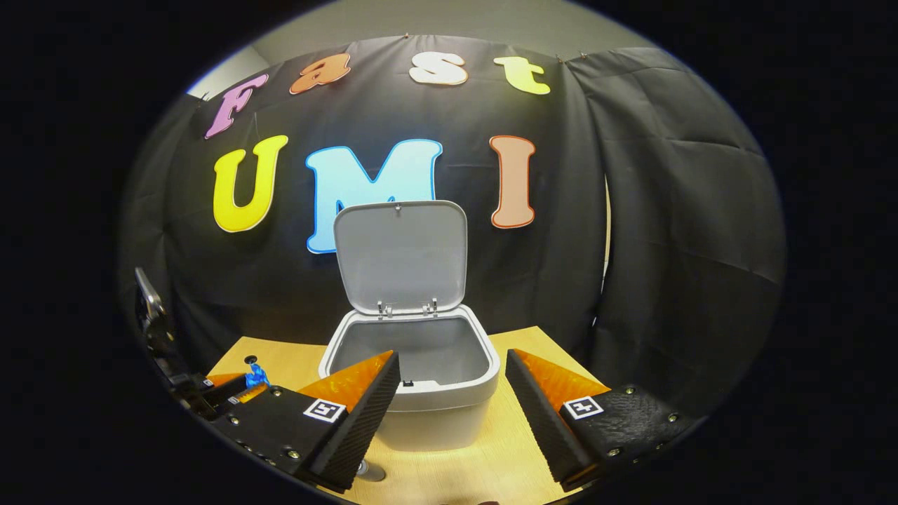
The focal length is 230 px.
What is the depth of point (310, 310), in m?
0.54
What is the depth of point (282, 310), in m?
0.52
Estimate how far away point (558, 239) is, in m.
0.66
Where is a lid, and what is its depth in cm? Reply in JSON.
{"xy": [400, 239], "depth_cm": 29.7}
